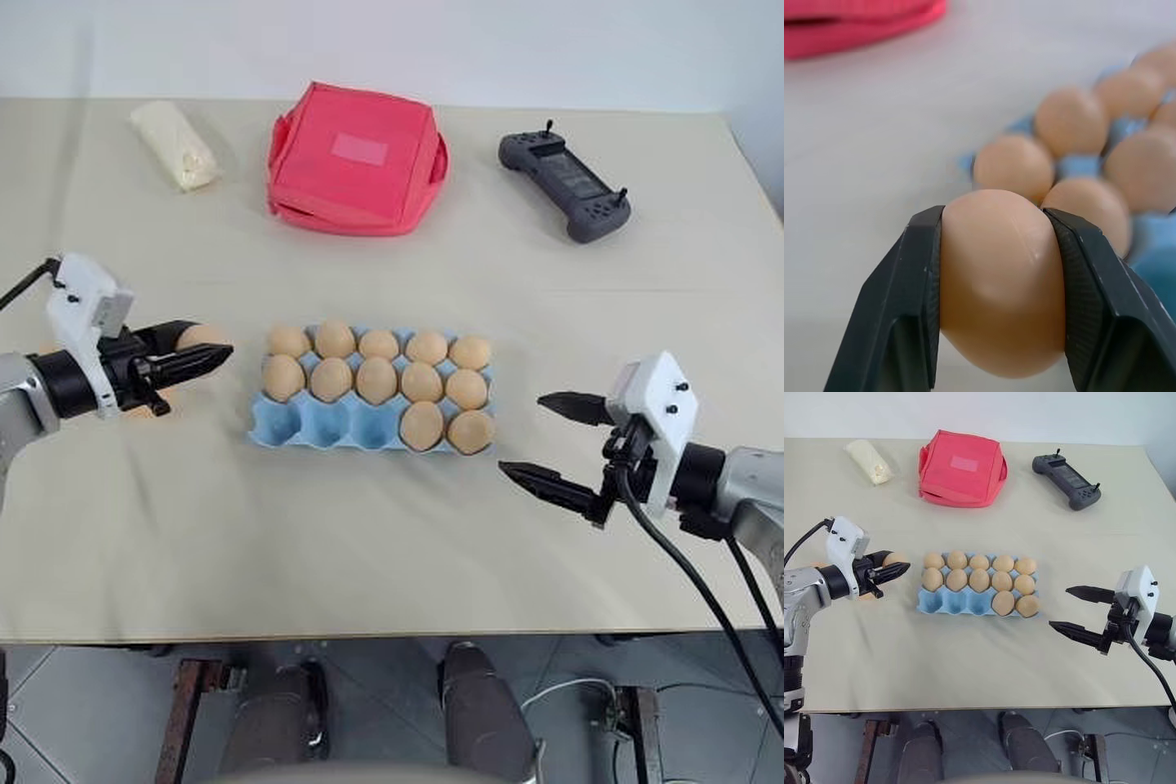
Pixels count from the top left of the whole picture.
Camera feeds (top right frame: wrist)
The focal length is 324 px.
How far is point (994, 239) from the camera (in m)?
0.079
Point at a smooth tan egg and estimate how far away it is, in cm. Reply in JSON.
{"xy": [1002, 282], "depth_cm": 7.5}
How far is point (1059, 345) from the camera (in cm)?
7.5
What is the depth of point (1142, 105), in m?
0.184
